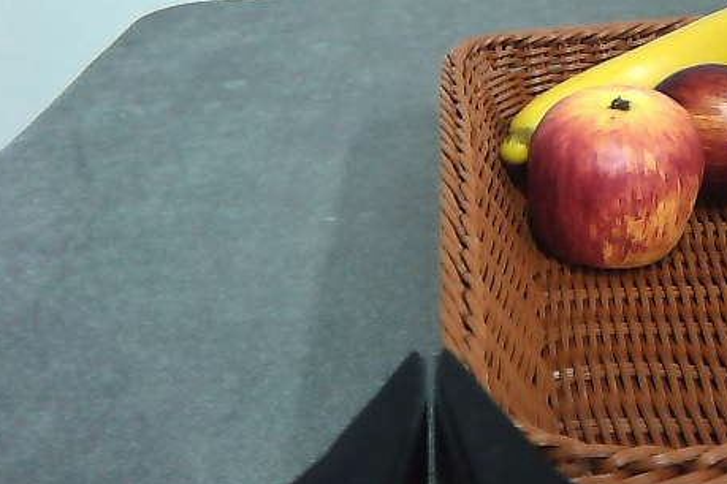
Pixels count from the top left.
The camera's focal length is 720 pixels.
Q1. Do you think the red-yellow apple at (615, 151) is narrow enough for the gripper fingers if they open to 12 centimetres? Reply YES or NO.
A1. YES

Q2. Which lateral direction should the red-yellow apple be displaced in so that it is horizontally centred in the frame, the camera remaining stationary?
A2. Left

